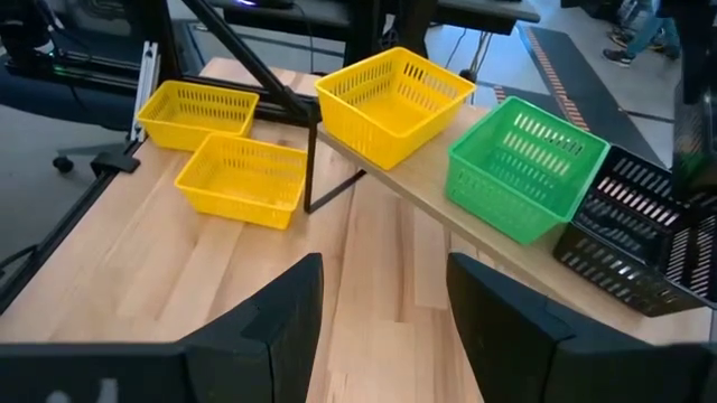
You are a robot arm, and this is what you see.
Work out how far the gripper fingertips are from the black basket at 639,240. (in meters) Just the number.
0.403
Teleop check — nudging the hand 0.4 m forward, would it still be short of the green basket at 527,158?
No
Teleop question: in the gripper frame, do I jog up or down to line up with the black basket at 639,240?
down
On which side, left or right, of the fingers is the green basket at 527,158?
right
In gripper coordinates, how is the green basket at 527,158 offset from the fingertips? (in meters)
right 0.186, down 0.040, forward 0.308
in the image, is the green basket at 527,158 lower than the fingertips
No
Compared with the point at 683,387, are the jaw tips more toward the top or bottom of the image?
Top
